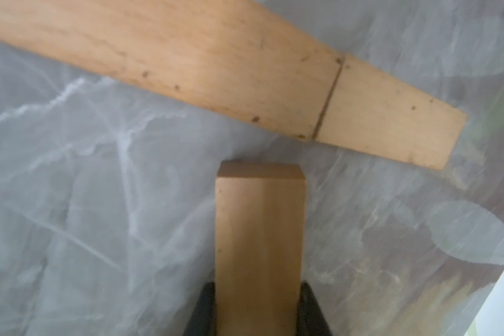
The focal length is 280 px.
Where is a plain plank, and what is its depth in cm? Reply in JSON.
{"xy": [258, 191], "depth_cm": 7.7}
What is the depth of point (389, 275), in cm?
16.1
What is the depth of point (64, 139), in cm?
6.6
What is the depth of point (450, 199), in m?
0.166
